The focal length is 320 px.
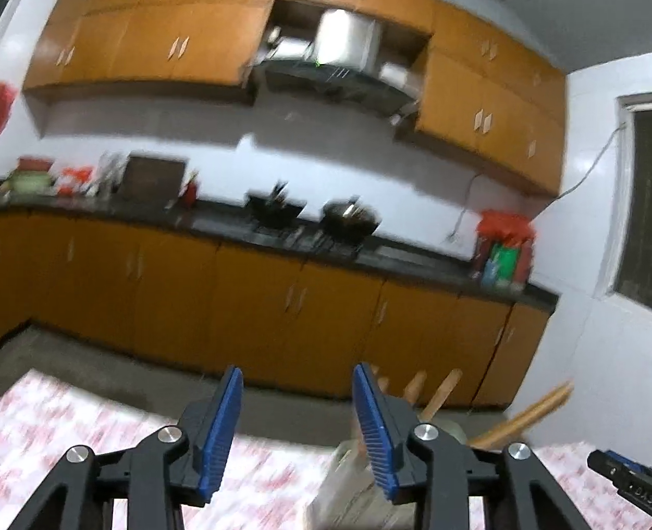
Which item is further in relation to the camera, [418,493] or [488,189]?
[488,189]

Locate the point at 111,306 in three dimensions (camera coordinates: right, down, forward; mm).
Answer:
(-1053, 187, 1326)

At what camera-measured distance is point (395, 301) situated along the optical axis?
1489mm

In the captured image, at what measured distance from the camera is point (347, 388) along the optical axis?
156.4 centimetres

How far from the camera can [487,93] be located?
60.43 inches

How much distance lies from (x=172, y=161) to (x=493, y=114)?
193.8 centimetres

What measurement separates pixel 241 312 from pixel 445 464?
1.42m

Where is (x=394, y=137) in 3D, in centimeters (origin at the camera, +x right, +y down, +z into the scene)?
(44.1, -81.1, 190.2)

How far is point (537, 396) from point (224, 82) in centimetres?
249.4

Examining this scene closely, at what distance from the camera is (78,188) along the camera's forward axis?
157.6cm

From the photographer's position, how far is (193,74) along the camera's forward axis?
4.402ft

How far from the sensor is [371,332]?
1.51 metres

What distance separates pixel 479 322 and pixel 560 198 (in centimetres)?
108.8

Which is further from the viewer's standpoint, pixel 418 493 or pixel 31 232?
pixel 31 232

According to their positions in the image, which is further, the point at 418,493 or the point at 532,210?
the point at 532,210

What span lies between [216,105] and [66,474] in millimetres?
2074

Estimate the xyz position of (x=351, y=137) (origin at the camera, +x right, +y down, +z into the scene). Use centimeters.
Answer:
(16.3, -78.6, 187.2)

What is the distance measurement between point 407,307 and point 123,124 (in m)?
2.05

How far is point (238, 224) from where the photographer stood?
1.58m

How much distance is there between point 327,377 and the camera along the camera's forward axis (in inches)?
60.41

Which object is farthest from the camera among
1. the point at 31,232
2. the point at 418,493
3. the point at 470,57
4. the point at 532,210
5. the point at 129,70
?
the point at 532,210

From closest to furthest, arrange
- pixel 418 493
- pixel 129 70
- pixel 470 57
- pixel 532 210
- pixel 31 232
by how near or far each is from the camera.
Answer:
pixel 418 493
pixel 31 232
pixel 129 70
pixel 470 57
pixel 532 210

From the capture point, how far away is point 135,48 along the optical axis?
1248 millimetres
